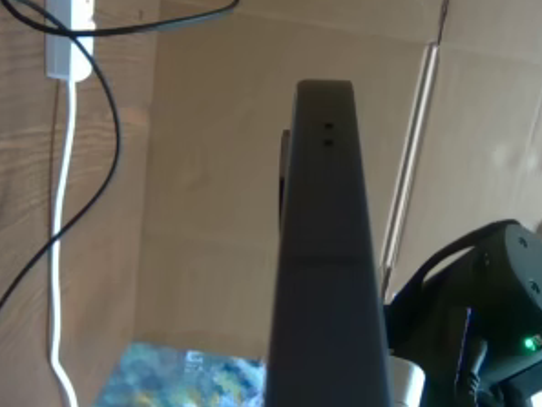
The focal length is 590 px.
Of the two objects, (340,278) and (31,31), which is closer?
(340,278)

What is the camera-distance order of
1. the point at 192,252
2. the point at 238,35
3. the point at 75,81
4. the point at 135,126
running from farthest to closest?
the point at 192,252, the point at 238,35, the point at 135,126, the point at 75,81

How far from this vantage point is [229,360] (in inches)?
43.51

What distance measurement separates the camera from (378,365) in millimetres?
73

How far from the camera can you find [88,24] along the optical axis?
57.7 centimetres

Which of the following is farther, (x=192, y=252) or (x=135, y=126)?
(x=192, y=252)

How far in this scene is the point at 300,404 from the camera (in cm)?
6.8

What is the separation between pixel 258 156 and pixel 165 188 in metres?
0.171

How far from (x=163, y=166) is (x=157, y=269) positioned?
0.608 feet

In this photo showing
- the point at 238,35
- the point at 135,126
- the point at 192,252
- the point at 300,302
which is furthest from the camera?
the point at 192,252

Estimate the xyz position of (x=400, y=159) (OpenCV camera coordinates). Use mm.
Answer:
(221, -73, 1010)

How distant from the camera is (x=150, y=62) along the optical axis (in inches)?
37.63

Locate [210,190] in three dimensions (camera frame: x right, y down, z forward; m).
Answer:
(-0.103, -0.020, 1.033)

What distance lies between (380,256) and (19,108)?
0.699 m

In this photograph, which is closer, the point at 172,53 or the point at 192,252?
the point at 172,53

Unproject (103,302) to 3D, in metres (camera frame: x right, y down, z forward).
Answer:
(-0.238, 0.141, 0.844)

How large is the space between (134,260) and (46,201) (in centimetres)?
42.8

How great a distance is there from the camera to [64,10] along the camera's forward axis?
1.773ft

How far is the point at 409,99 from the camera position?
98.8 centimetres

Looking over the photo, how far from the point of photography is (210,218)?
1.044 meters

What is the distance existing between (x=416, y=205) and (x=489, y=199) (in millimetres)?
127

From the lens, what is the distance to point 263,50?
0.979 m

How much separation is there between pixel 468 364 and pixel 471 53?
82.8 cm
